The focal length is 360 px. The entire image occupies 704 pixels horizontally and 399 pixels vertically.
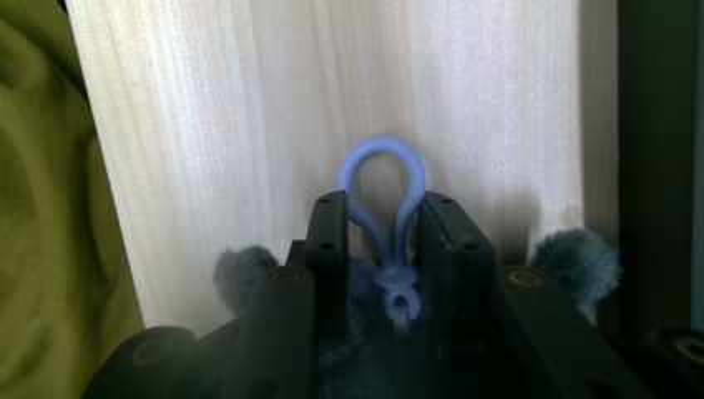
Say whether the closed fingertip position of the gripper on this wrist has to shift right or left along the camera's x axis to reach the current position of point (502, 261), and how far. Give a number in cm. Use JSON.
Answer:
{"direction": "right", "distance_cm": 3.6}

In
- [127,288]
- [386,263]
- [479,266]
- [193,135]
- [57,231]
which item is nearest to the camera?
[479,266]

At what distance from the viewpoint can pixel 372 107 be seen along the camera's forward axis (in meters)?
0.11

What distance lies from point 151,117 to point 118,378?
0.09 m

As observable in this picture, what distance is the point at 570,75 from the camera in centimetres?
9.7

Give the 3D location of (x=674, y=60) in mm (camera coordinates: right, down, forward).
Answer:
(68, -29, 75)

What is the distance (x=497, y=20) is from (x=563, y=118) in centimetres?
3.3

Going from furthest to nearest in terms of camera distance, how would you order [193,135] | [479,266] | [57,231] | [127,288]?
[127,288], [57,231], [193,135], [479,266]

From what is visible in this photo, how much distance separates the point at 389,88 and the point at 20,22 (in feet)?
0.69

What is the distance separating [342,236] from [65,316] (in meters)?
0.19

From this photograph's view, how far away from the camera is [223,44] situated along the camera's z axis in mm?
111

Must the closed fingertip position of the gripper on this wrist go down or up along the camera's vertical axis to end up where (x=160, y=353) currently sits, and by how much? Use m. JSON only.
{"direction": "down", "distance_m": 0.017}

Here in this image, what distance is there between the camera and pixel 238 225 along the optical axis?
0.407 ft

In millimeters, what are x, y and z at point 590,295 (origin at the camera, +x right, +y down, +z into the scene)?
(58, 23, 86)

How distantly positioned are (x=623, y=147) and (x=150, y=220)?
15.0 cm

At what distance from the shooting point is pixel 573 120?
0.326 ft

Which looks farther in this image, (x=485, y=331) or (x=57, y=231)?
(x=57, y=231)

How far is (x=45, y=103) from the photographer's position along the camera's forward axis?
17.1cm

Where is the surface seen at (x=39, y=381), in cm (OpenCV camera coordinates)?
(-18.2, 10.6, 20.9)

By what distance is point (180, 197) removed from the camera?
0.410 feet

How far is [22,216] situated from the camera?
7.18 inches

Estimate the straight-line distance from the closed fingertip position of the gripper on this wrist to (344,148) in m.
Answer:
0.03

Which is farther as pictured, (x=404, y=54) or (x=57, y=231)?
(x=57, y=231)

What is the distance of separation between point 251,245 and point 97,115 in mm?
68

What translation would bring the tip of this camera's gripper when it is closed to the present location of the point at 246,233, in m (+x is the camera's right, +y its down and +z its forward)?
(-0.045, 0.003, 0.012)

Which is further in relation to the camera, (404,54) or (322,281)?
(404,54)

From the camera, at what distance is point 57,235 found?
174mm
